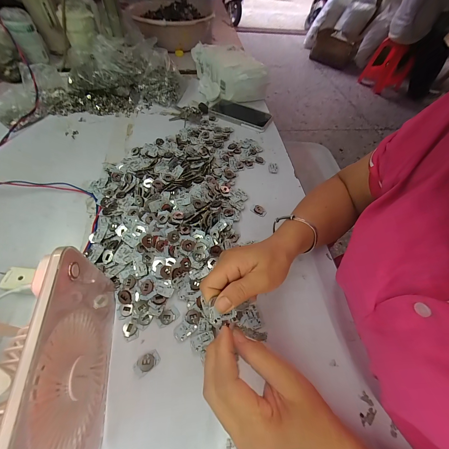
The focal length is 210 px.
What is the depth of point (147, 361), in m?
0.260
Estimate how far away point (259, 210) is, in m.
0.401
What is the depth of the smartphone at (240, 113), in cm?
58.5
